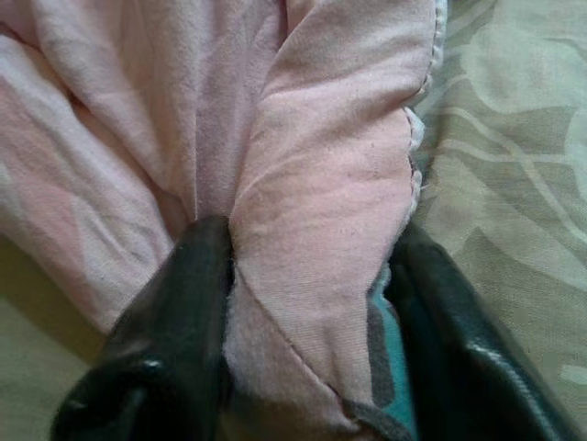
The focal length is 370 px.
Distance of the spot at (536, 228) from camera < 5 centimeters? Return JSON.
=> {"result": false}
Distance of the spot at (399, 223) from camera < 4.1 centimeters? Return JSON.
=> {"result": false}
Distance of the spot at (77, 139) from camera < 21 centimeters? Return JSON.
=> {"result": true}
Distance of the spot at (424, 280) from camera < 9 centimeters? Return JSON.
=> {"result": true}
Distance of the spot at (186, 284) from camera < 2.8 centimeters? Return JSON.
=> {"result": false}
